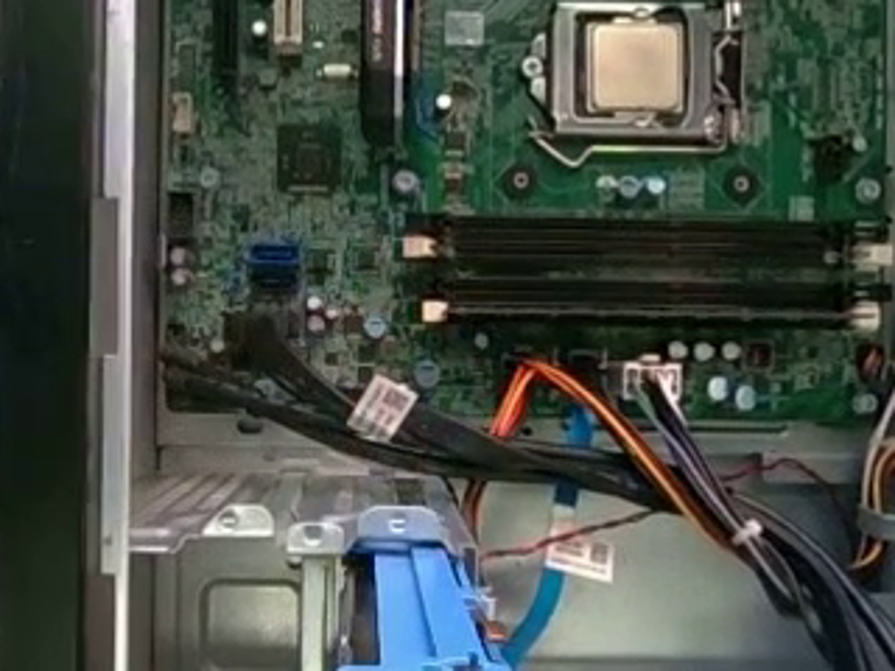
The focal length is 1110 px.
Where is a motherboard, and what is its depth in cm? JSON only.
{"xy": [527, 51], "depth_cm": 37.2}
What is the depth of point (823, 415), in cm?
37.5
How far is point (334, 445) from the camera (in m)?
0.316
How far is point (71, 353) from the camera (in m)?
0.218
